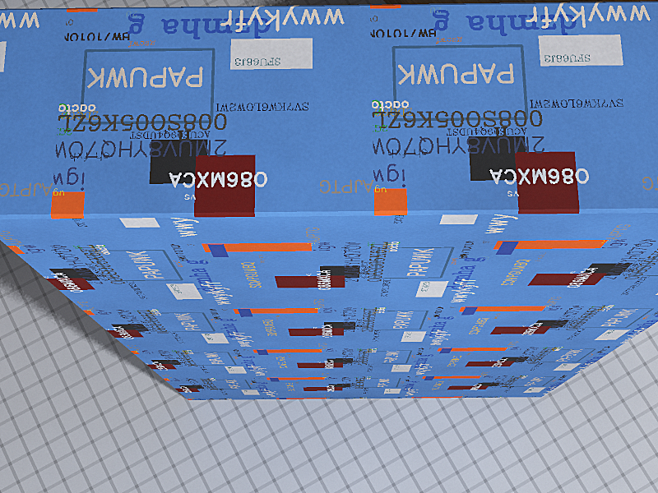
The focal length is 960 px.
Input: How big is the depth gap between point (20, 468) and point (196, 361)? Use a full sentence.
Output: Behind point (196, 361), at a greater camera distance, sits point (20, 468), by 11 cm.
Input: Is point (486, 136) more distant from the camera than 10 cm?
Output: Yep
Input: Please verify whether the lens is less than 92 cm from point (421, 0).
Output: Yep
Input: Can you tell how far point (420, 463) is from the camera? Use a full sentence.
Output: As far as I can tell, point (420, 463) is 49 cm from the camera.
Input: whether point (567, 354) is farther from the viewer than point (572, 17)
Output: Yep
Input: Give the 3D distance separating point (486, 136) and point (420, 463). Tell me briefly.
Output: The distance separating point (486, 136) and point (420, 463) is roughly 31 cm.
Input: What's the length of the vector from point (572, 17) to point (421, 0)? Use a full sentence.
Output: The actual distance between point (572, 17) and point (421, 0) is close to 31 cm.
